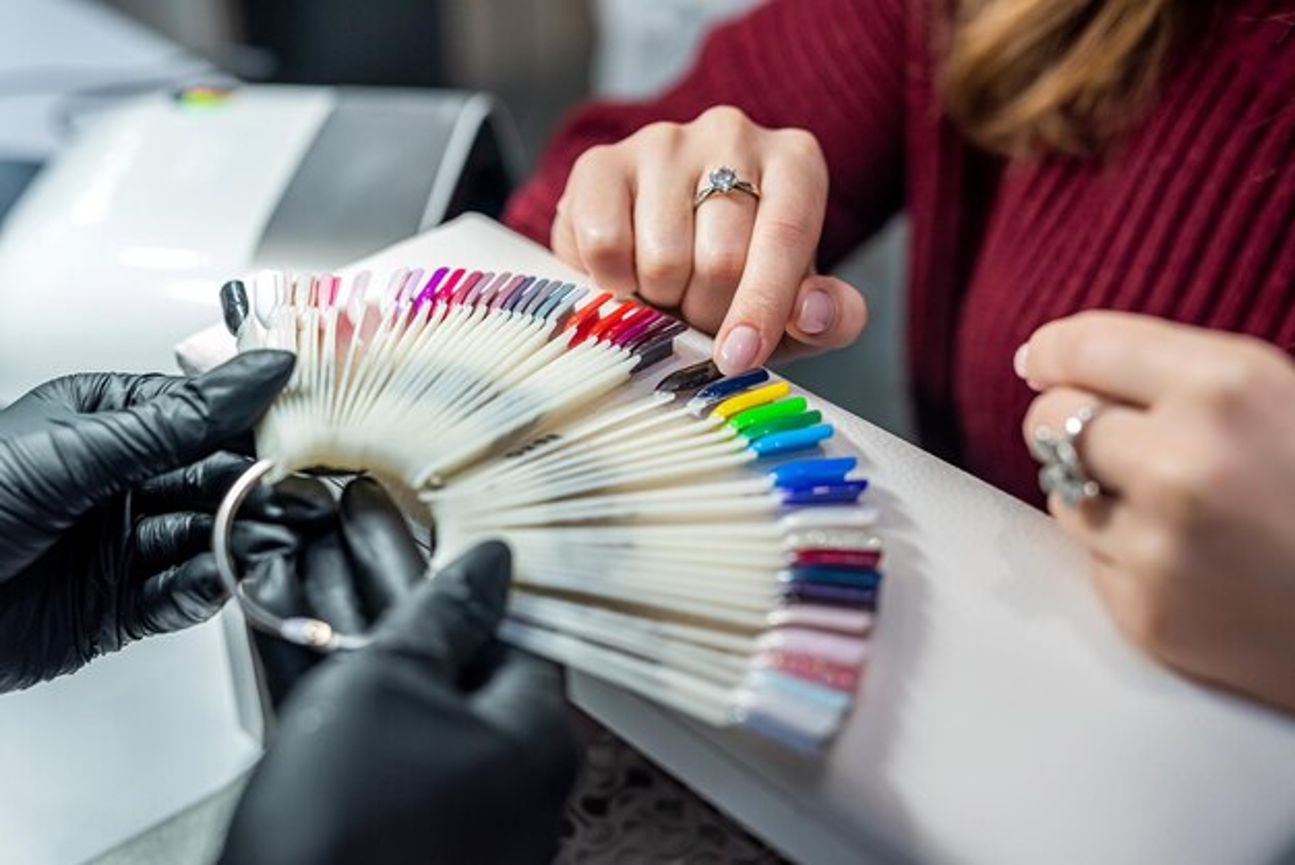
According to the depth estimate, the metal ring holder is 51.8 cm from the camera.
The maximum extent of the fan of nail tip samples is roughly 19.6 cm.
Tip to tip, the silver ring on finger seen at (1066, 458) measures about 2.6 cm.
